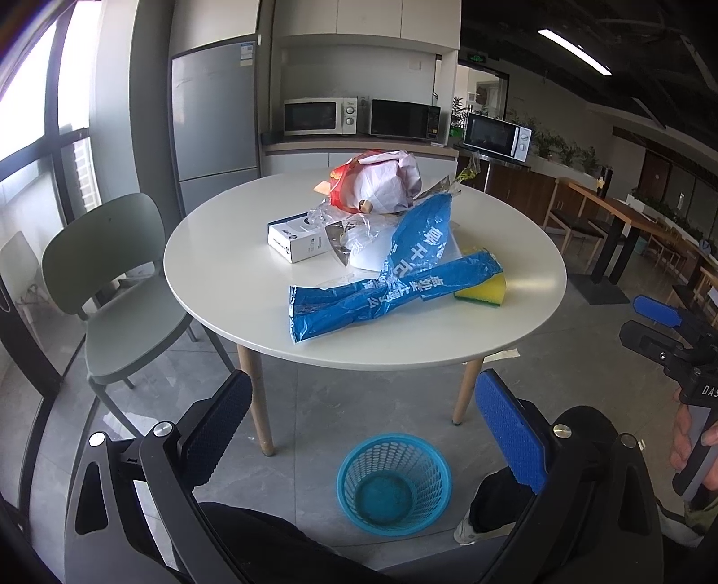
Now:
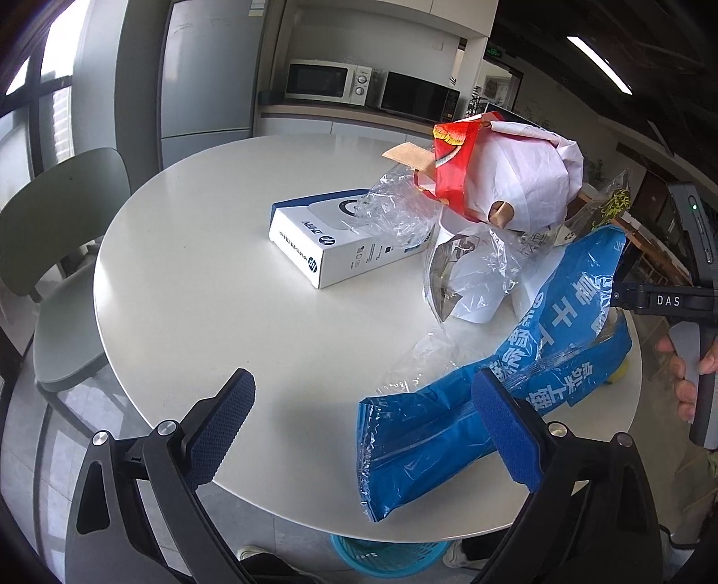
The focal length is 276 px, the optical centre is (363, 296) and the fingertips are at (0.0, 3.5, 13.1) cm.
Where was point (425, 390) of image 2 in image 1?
[326, 289]
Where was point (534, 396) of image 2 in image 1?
[390, 293]
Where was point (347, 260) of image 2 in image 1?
[305, 246]
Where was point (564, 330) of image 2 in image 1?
[419, 261]
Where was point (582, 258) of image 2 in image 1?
[423, 218]
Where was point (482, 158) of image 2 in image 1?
[355, 180]
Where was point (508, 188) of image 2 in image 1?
[365, 192]
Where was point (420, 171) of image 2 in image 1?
[328, 194]
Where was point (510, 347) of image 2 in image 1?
[382, 273]
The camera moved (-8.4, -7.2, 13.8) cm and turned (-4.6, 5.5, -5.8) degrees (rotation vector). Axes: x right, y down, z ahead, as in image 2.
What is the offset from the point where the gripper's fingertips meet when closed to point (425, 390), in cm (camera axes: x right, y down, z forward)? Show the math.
Match in image 1: (326, 289)
Lens distortion: small
Corrected for the turn = (326, 289) rotated by (4.6, -5.5, 5.8) degrees = (300, 261)
Parallax in y = 261 − 390 = -129 px
Pixels from centre = 261 − 296 = -35 px
Depth = (focal length × move down − pixels from centre × move ahead) ÷ parallax = (276 × (-7.2) − (-35) × 13.8) ÷ (-129) = (-1987.2 − (-483)) ÷ (-129) = -1504.2 ÷ (-129) = 11.7 cm
Right of the camera ≈ 2.8 cm
Down from the camera ≈ 4.2 cm
Offset = (right, down, depth) − fingertips = (2.8, 4.2, 11.7) − (0.0, 3.5, 13.1) = (2.8, 0.7, -1.4) cm
Would the fingertips close on that exact spot? maybe
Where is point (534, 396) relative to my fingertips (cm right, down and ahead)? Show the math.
Match in image 1: (390, 293)
Lens distortion: too large to triangulate
Depth ≈ 11.2 cm
Right of the camera ≈ 8.5 cm
Down from the camera ≈ 5.0 cm
Offset = (right, down, depth) − fingertips = (8.5, 5.0, 11.2) − (0.0, 3.5, 13.1) = (8.5, 1.5, -1.9) cm
Would the fingertips close on that exact spot? no
